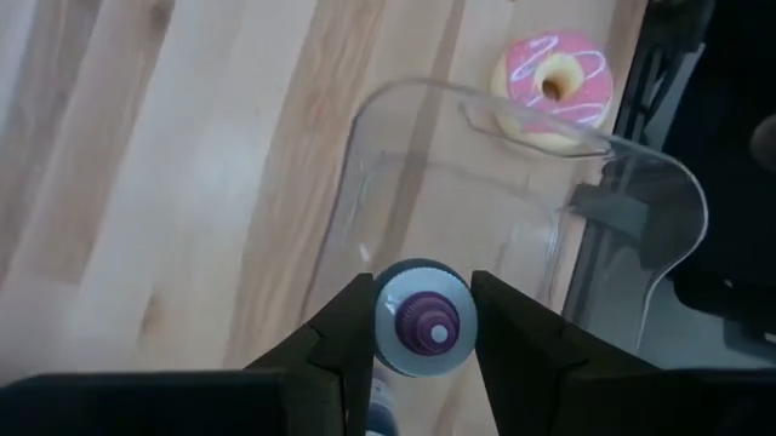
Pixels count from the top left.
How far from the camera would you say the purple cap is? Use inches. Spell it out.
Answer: Four inches.
